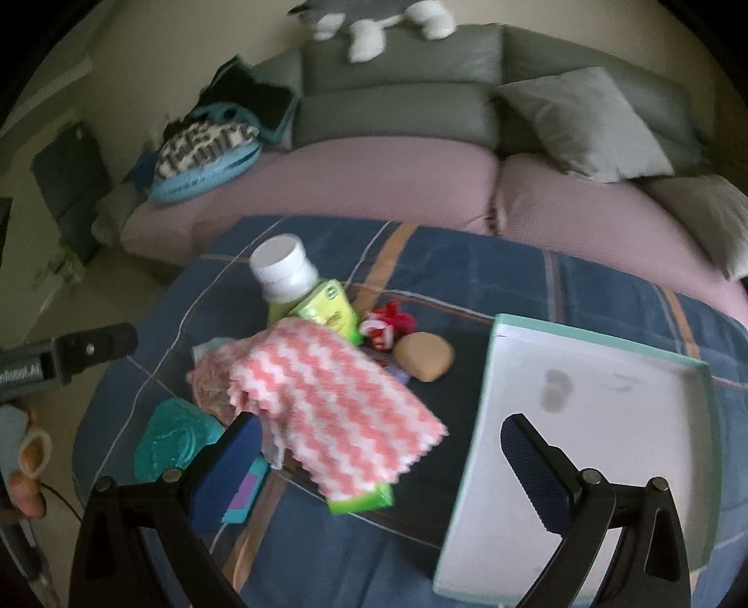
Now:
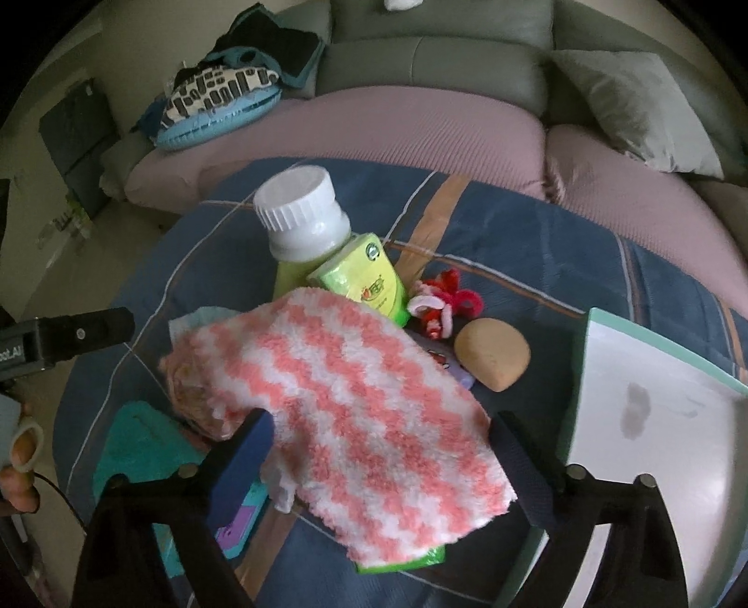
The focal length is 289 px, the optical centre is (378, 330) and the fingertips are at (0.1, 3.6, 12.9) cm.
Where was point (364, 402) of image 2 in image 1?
[332, 394]
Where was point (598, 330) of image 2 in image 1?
[511, 331]
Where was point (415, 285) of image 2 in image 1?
[365, 314]
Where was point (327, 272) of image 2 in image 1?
[301, 308]
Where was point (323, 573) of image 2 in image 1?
[308, 526]
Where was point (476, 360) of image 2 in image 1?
[409, 361]
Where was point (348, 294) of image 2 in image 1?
[317, 322]
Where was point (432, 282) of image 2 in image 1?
[378, 311]
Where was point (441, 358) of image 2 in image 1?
[383, 362]
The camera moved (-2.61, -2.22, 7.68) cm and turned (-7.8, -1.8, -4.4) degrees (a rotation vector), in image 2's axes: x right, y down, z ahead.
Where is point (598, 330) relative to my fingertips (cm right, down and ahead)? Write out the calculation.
Match in image 1: (511, 331)
Lens distortion: too large to triangulate
Depth ≈ 16.2 cm
Right of the camera ≈ 15.6 cm
Down from the camera ≈ 0.0 cm
Offset = (right, down, depth) − fingertips = (15.6, 0.0, 16.2) − (0.1, 3.6, 12.9) = (15.5, -3.6, 3.3) cm
Would closing now pinch that exact spot? no
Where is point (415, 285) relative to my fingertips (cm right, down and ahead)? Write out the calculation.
Match in image 1: (365, 314)
Lens distortion: small
Without the rotation = (365, 314) rotated by (7.8, 1.8, 4.4) degrees = (377, 273)
Disparity in x = 377 − 415 = -38 px
Pixels from centre = 377 − 378 = -1 px
Depth = (focal length × move right − pixels from centre × move ahead) / disparity = (289 × (-2.61) − (-1) × 7.68) / (-38) = (-754.29 − (-7.68)) / (-38) = -746.61 / (-38) = 19.6 cm
Right of the camera = (x − centre x) × depth / focal length = (415 − 378) × 19.6 / 289 = 2.5 cm
Down from the camera = (y − centre y) × depth / focal length = (285 − 330) × 19.6 / 289 = -3.1 cm
Offset = (right, down, depth) − fingertips = (2.5, -3.1, 19.6) − (0.1, 3.6, 12.9) = (2.4, -6.7, 6.7) cm
Would closing now pinch that exact spot? no
